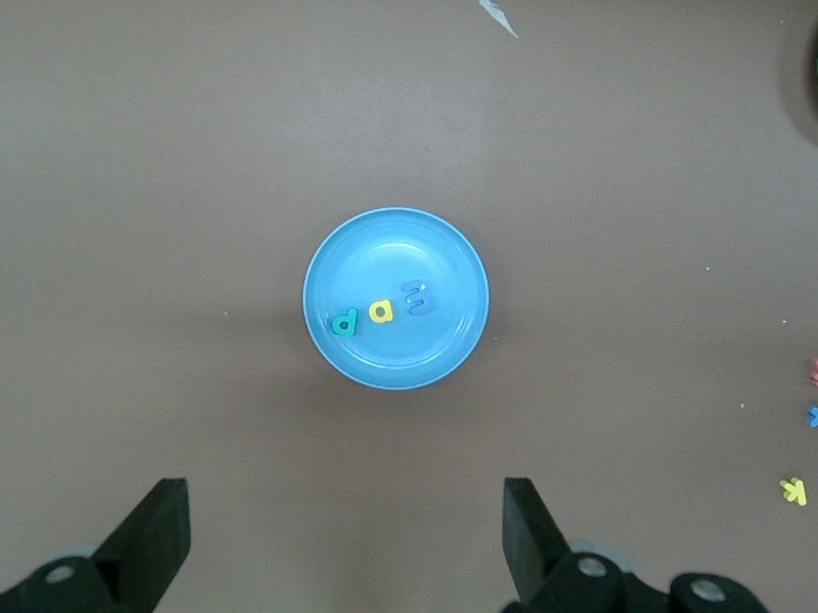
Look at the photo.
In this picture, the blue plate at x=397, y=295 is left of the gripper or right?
right
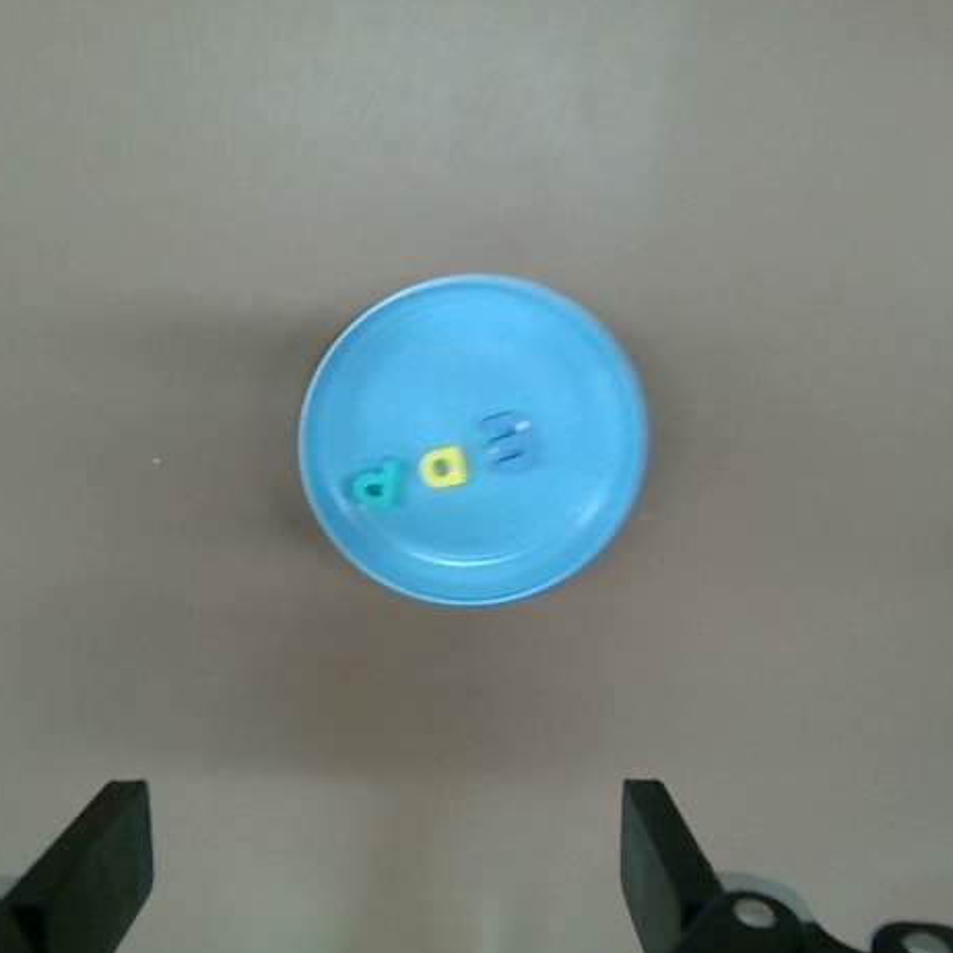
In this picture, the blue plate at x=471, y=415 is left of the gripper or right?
right
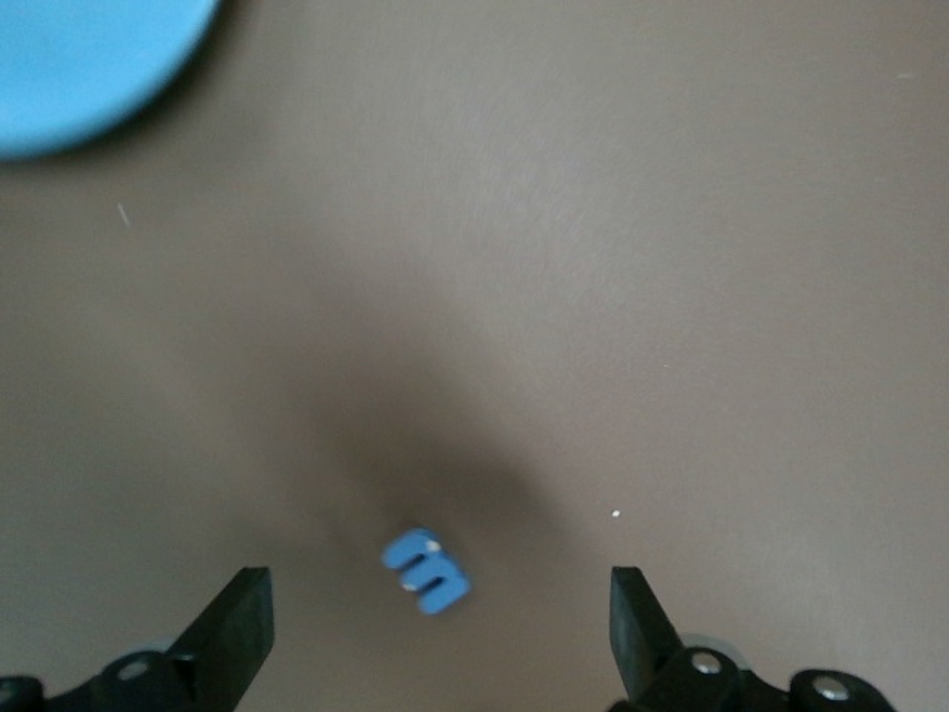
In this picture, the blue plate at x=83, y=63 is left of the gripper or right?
left
